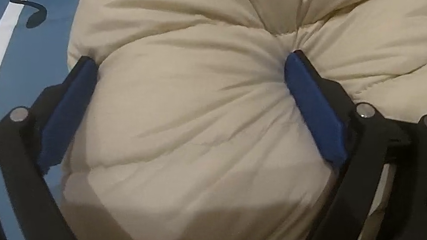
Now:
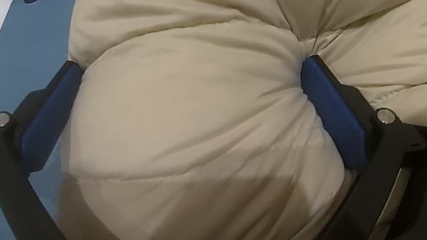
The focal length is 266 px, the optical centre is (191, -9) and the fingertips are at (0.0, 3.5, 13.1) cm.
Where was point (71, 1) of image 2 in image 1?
[69, 25]
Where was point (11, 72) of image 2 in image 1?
[17, 90]
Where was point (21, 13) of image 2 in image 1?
[24, 37]
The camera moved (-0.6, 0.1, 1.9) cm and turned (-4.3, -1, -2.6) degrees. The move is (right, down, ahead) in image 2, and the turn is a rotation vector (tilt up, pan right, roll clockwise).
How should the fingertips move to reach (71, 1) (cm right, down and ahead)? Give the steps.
In image 1: (69, 25)
Lens distortion: too large to triangulate
Depth by eye ≈ 20.7 cm
Right of the camera ≈ -10.0 cm
Down from the camera ≈ 0.8 cm
Offset = (right, down, depth) - fingertips = (-10.0, 0.8, 20.7) - (0.0, 3.5, 13.1) = (-10.0, -2.7, 7.6) cm
If I closed now, would that point be between the fingertips? no
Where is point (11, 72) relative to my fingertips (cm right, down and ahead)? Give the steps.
In image 1: (17, 90)
Lens distortion: too large to triangulate
Depth by eye ≈ 15.7 cm
Right of the camera ≈ -13.3 cm
Down from the camera ≈ 6.0 cm
Offset = (right, down, depth) - fingertips = (-13.3, 6.0, 15.7) - (0.0, 3.5, 13.1) = (-13.3, 2.5, 2.6) cm
If I closed now, would that point be between the fingertips? no
